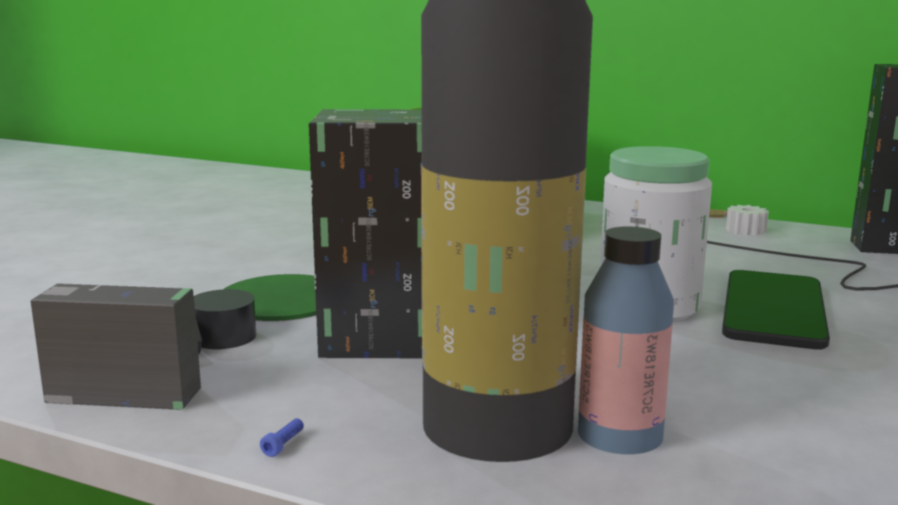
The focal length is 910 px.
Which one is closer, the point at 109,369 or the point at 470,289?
the point at 470,289

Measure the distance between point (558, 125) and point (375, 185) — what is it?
17.6 cm

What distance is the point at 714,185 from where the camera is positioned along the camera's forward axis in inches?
40.83

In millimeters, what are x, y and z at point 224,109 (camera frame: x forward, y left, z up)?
(1297, 319, 203)

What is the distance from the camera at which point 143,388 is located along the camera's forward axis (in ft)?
1.803

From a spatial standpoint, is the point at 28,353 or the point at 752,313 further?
the point at 752,313

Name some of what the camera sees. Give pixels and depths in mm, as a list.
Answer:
- bottle [626,346]: 485 mm
- box [367,232]: 601 mm

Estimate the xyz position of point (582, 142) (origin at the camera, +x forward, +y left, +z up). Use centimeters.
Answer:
(46.8, -6.8, 5.7)

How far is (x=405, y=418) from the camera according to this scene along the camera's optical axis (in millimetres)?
543

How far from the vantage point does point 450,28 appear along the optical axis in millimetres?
439

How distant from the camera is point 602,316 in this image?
487mm

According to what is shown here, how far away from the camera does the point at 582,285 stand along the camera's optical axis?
777 mm

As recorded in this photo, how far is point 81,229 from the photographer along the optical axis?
3.097ft

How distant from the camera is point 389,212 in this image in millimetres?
597

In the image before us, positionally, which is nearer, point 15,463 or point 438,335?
point 438,335

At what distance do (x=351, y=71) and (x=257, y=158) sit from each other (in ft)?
0.671

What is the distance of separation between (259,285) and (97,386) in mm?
224

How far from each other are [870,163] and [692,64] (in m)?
0.236
